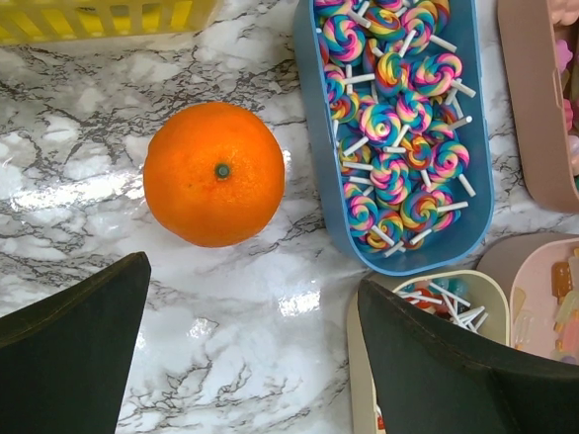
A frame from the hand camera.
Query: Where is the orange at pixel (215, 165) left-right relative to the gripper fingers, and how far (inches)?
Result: left by 0.6in
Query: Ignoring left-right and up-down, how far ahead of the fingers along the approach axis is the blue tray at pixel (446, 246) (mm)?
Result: 81mm
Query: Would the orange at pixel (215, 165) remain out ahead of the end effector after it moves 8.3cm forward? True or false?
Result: false
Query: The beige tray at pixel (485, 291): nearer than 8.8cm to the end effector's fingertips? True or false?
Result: false
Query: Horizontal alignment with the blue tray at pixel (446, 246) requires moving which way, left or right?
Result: right
